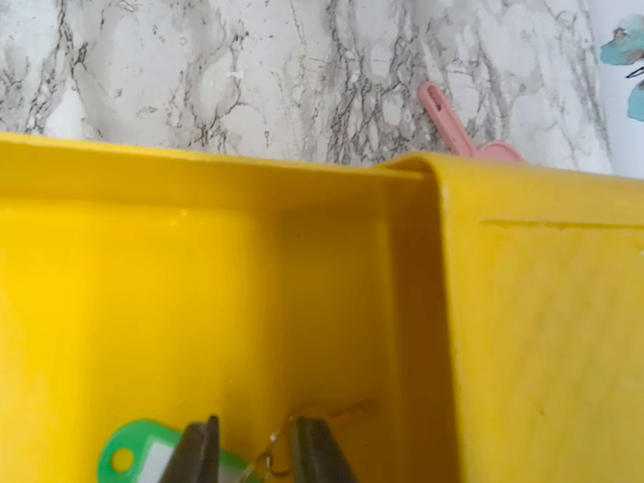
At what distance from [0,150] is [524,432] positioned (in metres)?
0.116

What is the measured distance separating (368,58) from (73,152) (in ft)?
1.157

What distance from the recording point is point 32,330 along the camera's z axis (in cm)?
11.8

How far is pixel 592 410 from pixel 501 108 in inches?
16.47

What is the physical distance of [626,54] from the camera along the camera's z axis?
587mm

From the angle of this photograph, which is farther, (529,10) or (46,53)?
(529,10)

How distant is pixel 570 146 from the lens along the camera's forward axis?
0.548m

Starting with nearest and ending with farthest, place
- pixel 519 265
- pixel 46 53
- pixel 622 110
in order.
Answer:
pixel 519 265 → pixel 46 53 → pixel 622 110

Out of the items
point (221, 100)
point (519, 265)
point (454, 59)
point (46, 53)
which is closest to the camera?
point (519, 265)

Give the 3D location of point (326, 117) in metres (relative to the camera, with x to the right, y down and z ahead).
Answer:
(0.002, -0.094, 0.358)

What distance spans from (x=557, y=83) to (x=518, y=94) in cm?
7.4

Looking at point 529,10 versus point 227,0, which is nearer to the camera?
point 227,0

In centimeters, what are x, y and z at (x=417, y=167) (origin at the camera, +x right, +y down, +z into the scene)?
(1.9, -1.5, 9.9)

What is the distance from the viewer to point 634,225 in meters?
0.135

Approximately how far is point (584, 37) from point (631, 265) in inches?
22.24

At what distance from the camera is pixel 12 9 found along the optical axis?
0.229 metres

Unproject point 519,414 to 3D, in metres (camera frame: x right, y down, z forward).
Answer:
(0.039, 0.032, 0.104)

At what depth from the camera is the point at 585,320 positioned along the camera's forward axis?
12.0cm

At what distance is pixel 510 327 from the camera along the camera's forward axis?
0.105 m

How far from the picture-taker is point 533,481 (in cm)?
10.6

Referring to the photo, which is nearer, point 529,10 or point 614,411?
point 614,411

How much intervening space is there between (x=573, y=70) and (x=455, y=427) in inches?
22.99

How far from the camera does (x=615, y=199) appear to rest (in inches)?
5.16
